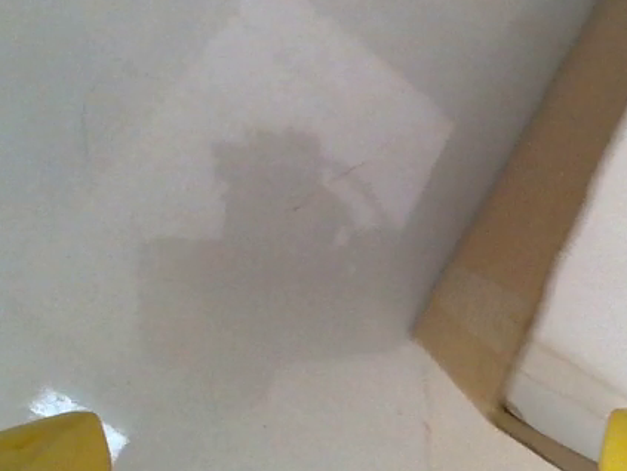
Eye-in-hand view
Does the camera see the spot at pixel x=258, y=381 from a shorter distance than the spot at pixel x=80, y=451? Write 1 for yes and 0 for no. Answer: 0
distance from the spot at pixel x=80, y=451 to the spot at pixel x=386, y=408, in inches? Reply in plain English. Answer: A straight line from the spot at pixel x=80, y=451 to the spot at pixel x=386, y=408 would be 4.0 inches long.
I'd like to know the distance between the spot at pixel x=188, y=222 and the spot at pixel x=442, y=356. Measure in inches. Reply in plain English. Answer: The spot at pixel x=188, y=222 and the spot at pixel x=442, y=356 are 3.1 inches apart.
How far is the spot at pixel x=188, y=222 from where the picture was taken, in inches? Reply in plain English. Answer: The depth at the spot at pixel x=188, y=222 is 6.3 inches.
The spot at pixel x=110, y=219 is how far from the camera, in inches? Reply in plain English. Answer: From the viewpoint of this photo, the spot at pixel x=110, y=219 is 6.3 inches away.
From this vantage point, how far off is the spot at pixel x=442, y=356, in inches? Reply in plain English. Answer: The camera is separated from the spot at pixel x=442, y=356 by 6.2 inches.
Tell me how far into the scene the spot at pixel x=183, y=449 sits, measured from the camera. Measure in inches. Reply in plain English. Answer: The distance between the lens and the spot at pixel x=183, y=449 is 6.6 inches.
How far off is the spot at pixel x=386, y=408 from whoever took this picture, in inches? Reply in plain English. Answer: The photo places the spot at pixel x=386, y=408 at a depth of 6.7 inches.
